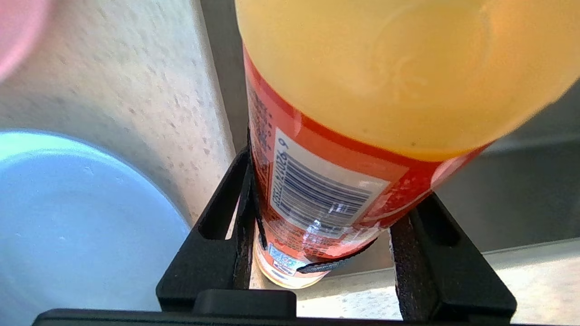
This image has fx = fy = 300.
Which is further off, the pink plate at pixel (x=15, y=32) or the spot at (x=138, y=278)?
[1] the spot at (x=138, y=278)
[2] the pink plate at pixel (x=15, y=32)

[1]

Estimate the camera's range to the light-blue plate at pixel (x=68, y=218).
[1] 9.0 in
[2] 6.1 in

[1]

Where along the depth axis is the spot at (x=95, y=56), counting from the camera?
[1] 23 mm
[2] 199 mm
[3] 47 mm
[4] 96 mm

[2]

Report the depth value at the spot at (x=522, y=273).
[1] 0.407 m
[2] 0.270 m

[2]

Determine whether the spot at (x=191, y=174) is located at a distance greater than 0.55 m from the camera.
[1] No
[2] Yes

[1]

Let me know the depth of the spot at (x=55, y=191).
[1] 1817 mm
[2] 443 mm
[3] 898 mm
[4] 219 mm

[4]

